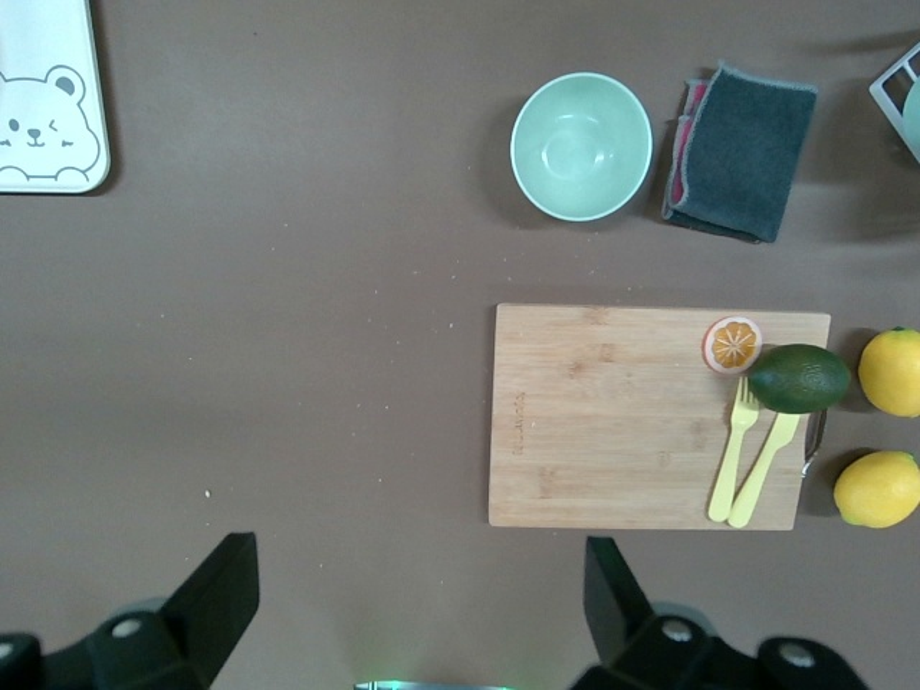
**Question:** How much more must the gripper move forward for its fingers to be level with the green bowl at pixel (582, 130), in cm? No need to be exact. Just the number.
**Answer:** 36

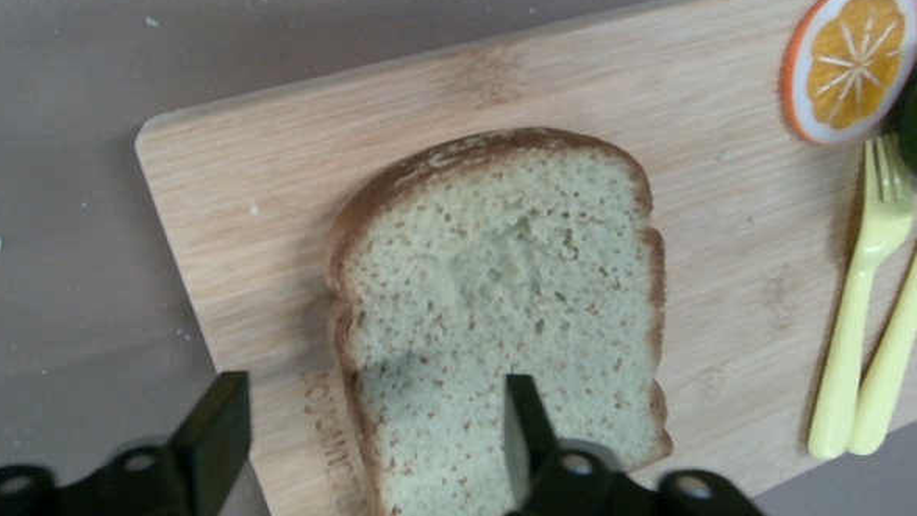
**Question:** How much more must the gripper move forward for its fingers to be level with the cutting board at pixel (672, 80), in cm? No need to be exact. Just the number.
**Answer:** 4

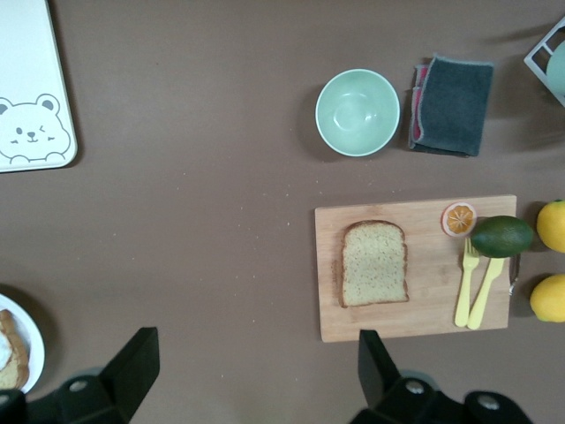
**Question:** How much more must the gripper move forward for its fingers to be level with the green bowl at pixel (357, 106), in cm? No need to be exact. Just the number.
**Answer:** 38

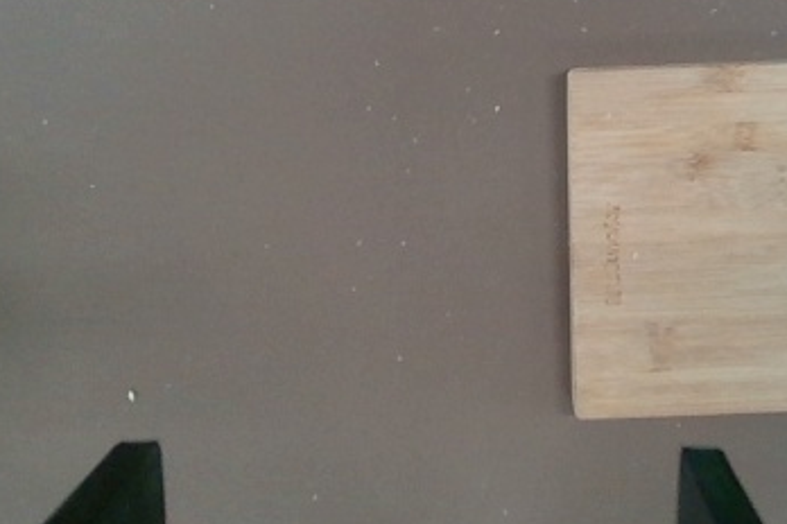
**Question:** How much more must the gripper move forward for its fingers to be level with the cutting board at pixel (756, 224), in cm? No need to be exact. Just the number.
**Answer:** 40

